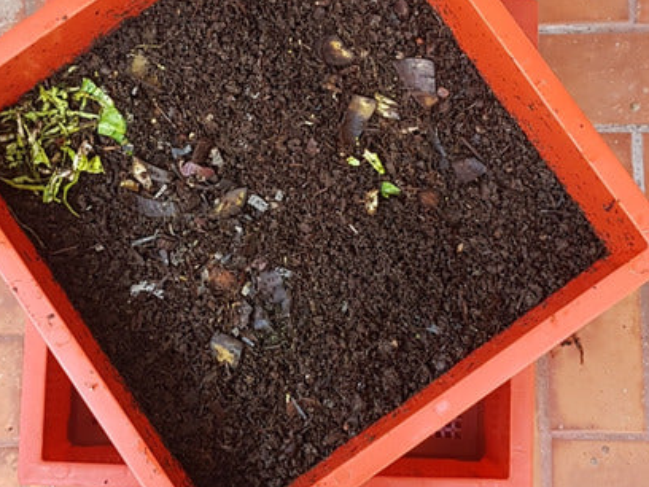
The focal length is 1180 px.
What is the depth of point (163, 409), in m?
1.11
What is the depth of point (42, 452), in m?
1.16
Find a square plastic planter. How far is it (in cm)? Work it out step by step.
Location: (415, 475)
Opposite edges: (24, 422), (530, 417)
Span in the image = √((530 - 24)² + (422 - 417)²) = 506 px
Real span ≈ 50.0 cm
Depth = focal length × real span / span in the image = 1180 × 50.0 / 506 = 116.6 cm
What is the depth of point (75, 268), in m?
1.13
